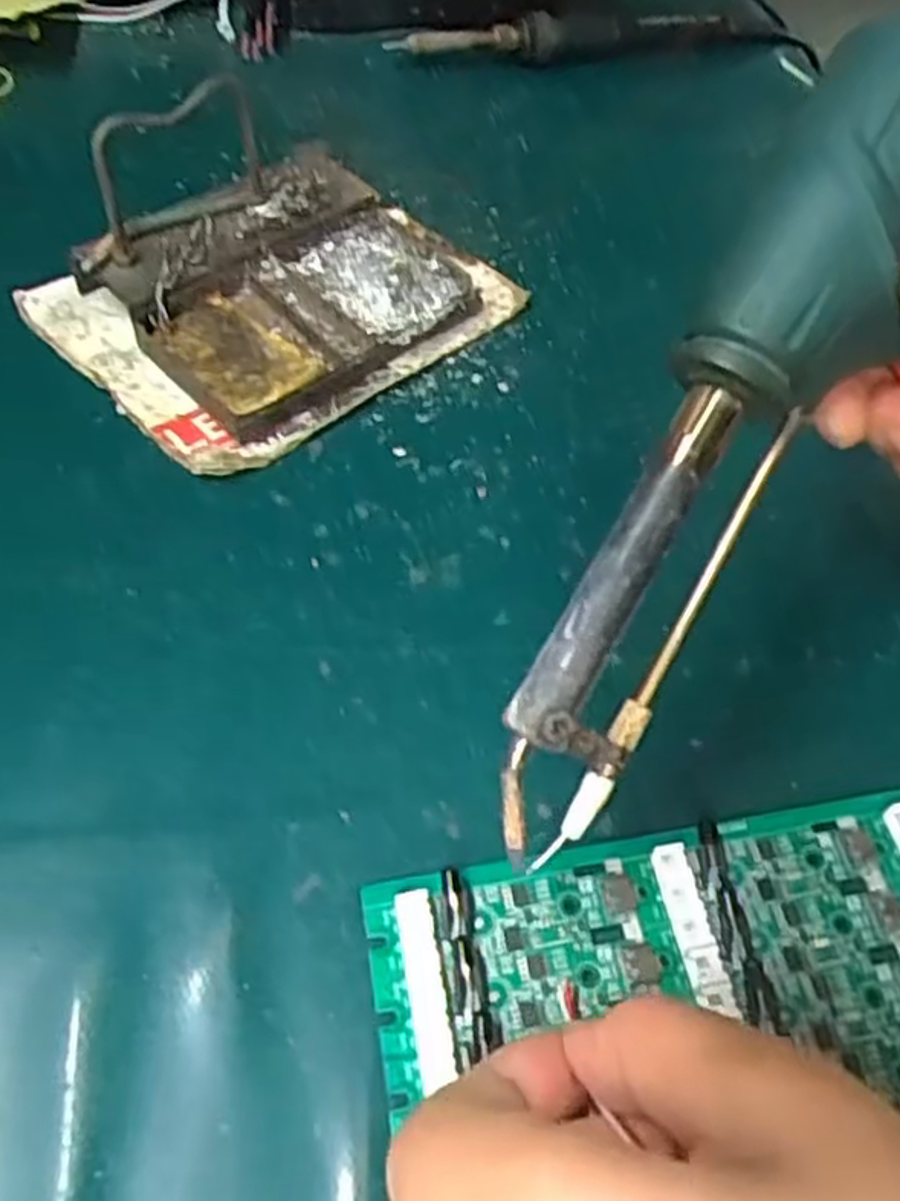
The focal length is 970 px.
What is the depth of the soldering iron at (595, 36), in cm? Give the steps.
Edge pixels: (382, 46), (806, 46)
True size across the line of sight ≈ 22.0 cm
Size in pixels = 806 − 382 = 424 px
Depth = focal length × true size ÷ size in pixels = 970 × 22.0 ÷ 424 = 50.3 cm
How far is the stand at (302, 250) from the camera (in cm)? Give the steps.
Edge pixels: (105, 116), (440, 362)
True size across the line of sight ≈ 14.6 cm
Size in pixels = √((440 − 105)² + (362 − 116)²) = 416 px
Depth = focal length × true size ÷ size in pixels = 970 × 14.6 ÷ 416 = 34.0 cm
